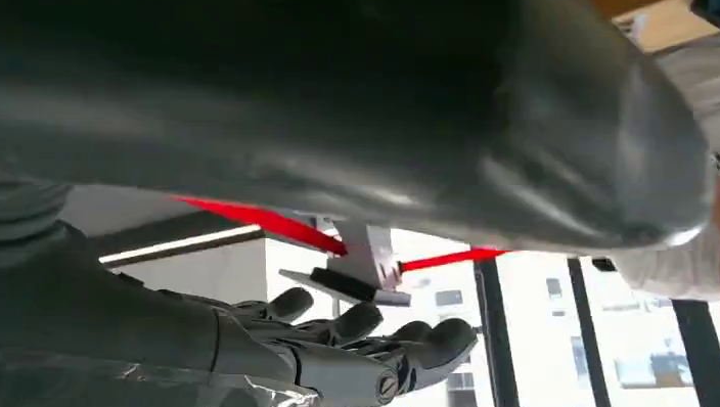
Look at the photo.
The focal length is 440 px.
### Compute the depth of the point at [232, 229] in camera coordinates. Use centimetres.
327.6 cm

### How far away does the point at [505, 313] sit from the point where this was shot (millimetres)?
3220 mm

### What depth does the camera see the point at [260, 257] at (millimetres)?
3054 mm

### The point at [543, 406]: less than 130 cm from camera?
No

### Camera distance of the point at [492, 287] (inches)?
128.3 in

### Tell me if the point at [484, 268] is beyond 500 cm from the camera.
No

